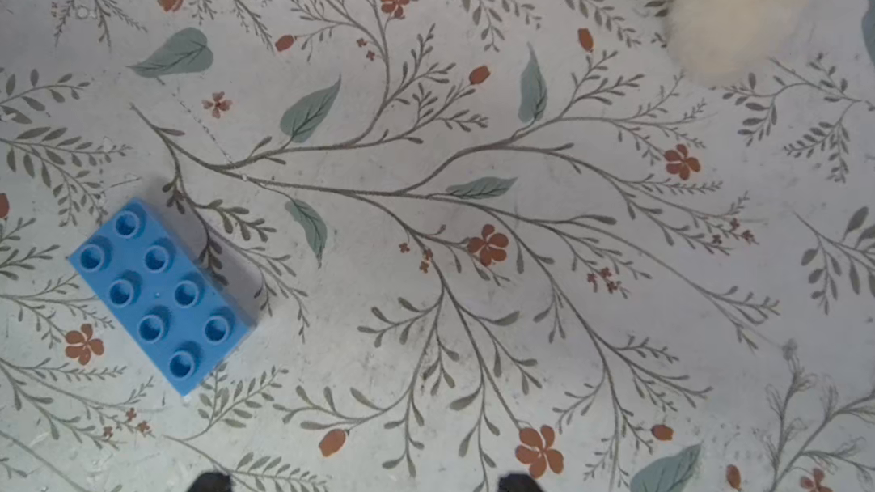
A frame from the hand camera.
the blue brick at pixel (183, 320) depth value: 7.7 inches
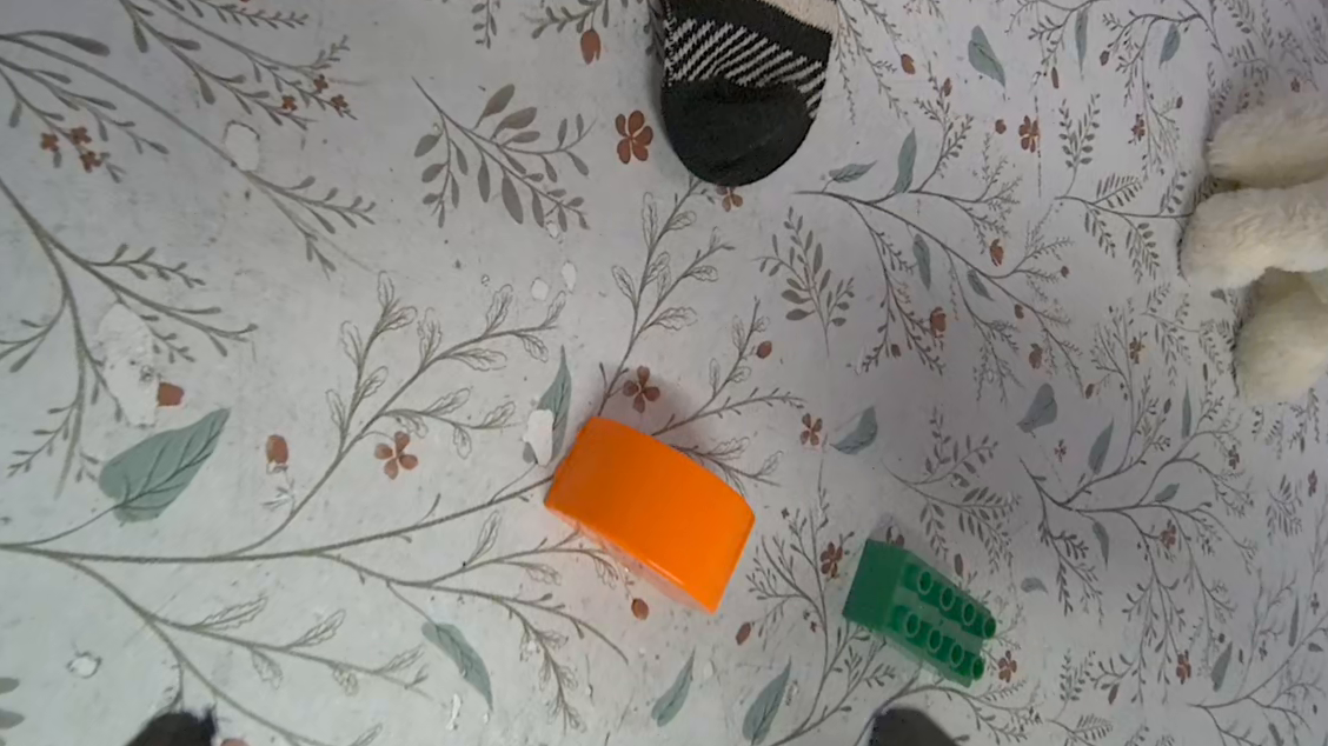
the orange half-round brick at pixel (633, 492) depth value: 9.1 inches
